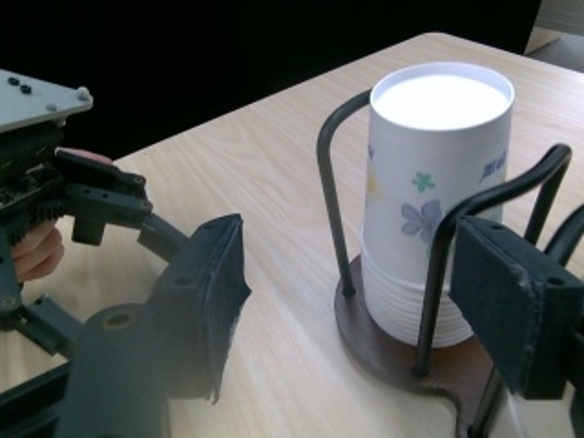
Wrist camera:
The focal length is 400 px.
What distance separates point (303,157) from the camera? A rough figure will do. Roughly 39 centimetres.
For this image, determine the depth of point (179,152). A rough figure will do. Roughly 44 centimetres.
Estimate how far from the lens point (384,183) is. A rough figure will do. Roughly 16 centimetres from the viewpoint.
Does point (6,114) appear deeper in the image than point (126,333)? Yes.
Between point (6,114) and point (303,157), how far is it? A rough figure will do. I'd say 24 centimetres.
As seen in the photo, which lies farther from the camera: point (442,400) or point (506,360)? Point (442,400) is the more distant one.
